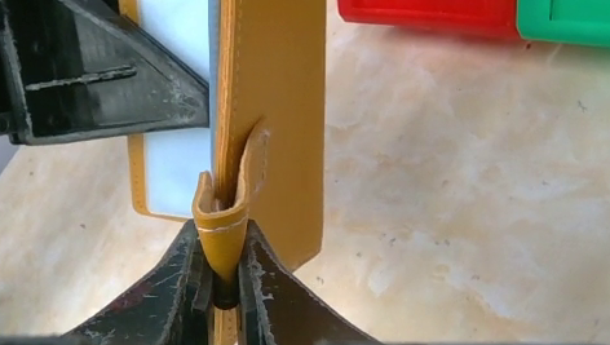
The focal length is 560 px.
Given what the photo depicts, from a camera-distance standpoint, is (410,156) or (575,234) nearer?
(575,234)

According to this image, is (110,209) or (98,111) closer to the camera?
(98,111)

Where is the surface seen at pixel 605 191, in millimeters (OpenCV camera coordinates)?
(121, 8, 242)

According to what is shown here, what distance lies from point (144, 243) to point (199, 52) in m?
0.248

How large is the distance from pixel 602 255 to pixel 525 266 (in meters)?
0.029

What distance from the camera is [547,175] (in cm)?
26.0

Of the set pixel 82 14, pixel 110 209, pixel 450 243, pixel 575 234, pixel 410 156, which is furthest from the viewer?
pixel 110 209

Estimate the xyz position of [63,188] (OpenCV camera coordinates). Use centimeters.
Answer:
(-24.2, 1.6, 53.7)

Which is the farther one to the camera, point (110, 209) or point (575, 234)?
point (110, 209)

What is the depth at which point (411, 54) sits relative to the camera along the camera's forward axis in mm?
342

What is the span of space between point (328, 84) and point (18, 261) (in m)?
0.362

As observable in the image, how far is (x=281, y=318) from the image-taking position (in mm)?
83

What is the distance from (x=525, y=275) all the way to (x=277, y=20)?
0.159m

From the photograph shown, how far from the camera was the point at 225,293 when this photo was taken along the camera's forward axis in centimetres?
12.1

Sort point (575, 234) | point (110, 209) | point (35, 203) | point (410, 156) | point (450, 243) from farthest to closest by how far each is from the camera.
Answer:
point (35, 203)
point (110, 209)
point (410, 156)
point (450, 243)
point (575, 234)

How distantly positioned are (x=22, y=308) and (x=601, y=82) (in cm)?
46.6

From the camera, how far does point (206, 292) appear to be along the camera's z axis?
0.109 m

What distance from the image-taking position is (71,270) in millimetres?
455

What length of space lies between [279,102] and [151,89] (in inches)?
2.60

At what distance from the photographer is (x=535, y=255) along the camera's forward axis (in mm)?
246

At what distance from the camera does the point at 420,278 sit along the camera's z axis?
0.271m

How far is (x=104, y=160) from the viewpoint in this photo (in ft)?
1.686

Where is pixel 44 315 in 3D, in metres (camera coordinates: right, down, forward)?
(-0.217, 0.120, 0.447)
